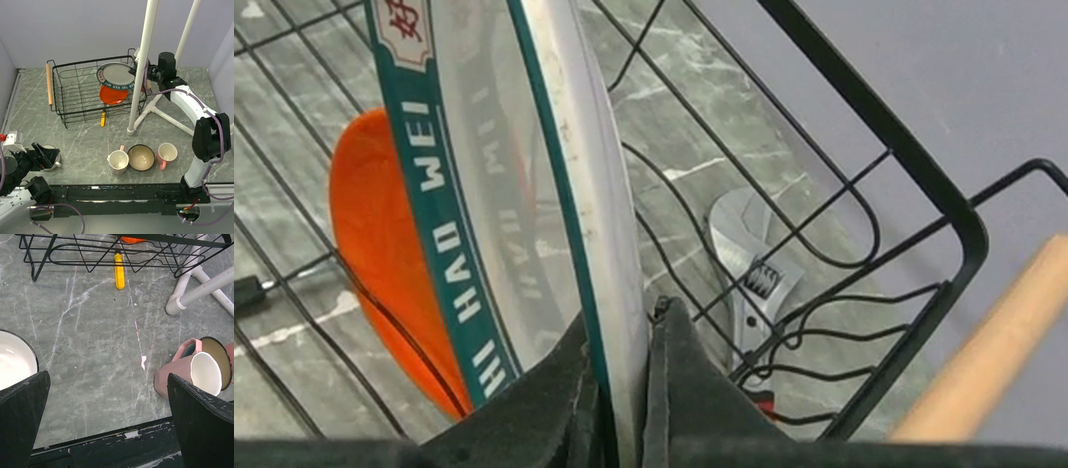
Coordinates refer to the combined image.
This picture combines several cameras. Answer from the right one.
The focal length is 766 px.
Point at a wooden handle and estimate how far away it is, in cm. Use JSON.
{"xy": [996, 342], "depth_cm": 24.2}
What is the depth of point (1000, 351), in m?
0.240
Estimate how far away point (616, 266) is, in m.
0.103
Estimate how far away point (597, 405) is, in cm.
9.1
